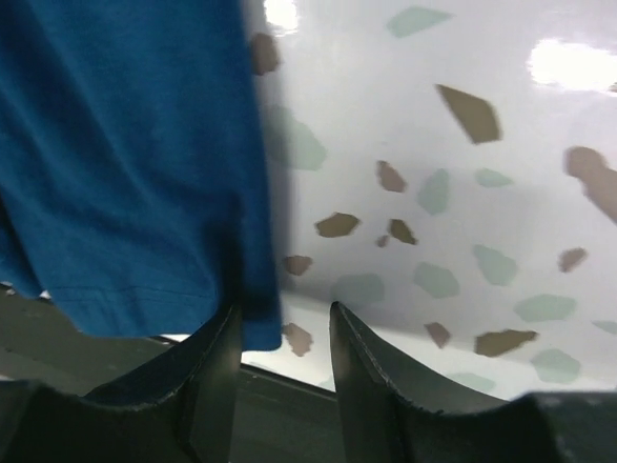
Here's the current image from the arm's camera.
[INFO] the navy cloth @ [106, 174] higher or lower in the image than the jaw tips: Higher
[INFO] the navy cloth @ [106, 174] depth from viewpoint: 129 mm
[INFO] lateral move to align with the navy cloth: Left 56 mm
